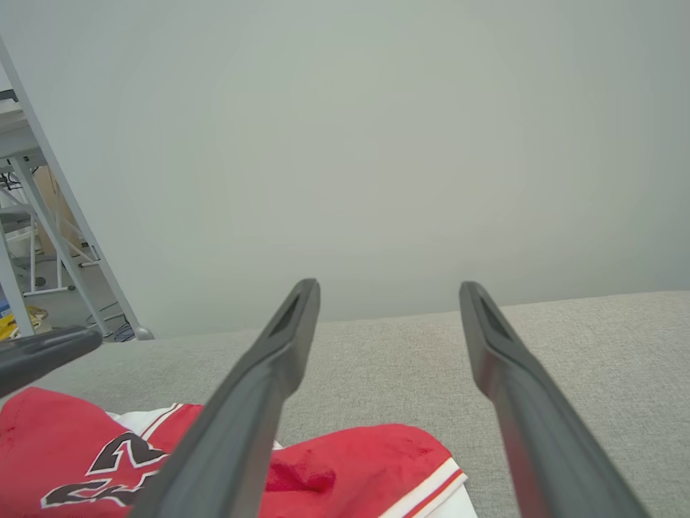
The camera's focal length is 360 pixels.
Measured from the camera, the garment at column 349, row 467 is twenty-one centimetres away.
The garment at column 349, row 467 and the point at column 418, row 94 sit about fifty centimetres from each other.
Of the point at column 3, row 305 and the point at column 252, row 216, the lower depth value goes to the point at column 252, row 216.
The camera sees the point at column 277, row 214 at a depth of sixty-six centimetres.
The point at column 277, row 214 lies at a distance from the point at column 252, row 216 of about five centimetres.
